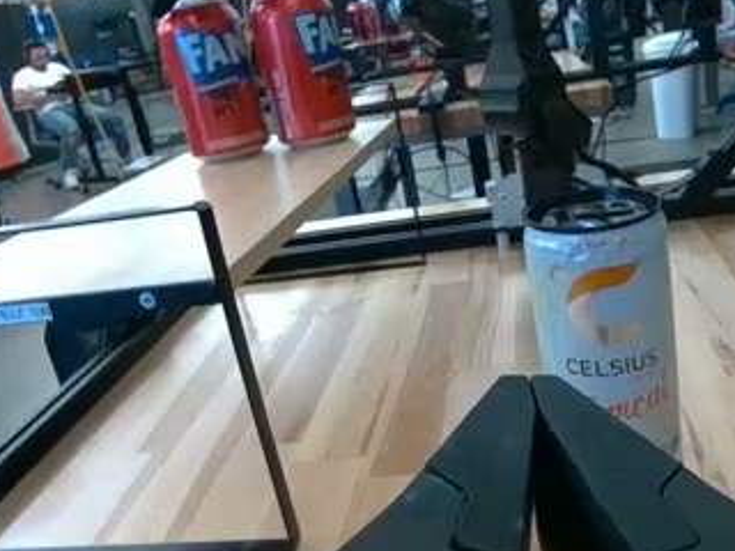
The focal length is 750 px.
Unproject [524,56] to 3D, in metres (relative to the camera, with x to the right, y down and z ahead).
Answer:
(0.145, -0.202, 0.671)

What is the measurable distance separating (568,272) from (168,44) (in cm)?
45.6

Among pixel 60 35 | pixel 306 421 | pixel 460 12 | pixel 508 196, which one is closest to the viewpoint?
pixel 306 421

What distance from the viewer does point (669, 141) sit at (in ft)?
10.27

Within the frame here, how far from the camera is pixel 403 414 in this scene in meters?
0.48

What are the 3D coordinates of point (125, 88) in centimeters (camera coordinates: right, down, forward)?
(-130.5, -102.6, 428.0)

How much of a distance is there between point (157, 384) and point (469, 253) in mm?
319

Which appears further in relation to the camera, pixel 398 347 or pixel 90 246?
pixel 398 347

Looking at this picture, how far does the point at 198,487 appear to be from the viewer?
1.486 ft

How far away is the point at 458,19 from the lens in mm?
1808

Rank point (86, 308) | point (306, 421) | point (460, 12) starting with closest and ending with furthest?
point (86, 308) → point (306, 421) → point (460, 12)

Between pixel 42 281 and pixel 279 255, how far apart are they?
429 mm

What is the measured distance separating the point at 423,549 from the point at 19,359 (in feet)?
11.68

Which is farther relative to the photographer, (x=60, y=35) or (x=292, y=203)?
(x=60, y=35)

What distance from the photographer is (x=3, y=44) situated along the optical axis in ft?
14.09

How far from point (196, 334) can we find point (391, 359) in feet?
0.70

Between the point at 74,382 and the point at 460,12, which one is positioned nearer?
the point at 74,382

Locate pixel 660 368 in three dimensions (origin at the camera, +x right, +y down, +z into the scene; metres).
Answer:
(0.121, 0.038, 0.294)

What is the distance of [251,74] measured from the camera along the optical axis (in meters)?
0.64

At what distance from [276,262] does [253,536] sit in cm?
43.9

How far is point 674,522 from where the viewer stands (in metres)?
0.06

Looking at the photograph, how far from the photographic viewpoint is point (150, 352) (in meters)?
0.67

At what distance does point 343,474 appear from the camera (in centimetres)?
43.5
